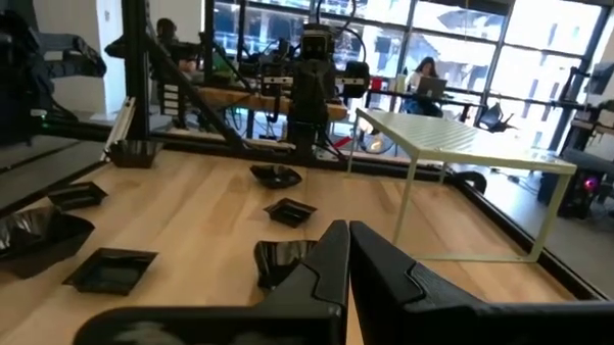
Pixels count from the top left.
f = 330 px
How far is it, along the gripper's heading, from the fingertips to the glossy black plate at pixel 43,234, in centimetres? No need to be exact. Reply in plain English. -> Projected onto the approach axis, the distance from the fingertips to the glossy black plate at pixel 43,234 comes to 23 cm.
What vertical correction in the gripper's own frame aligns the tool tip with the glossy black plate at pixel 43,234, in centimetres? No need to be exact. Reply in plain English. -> For the arm to point straight at the glossy black plate at pixel 43,234, its up/down shift in the end effector's frame is 13 cm down.
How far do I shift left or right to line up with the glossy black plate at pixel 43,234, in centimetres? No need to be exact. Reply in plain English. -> The TCP must translate sideways to align with the glossy black plate at pixel 43,234, by 32 cm to the left.
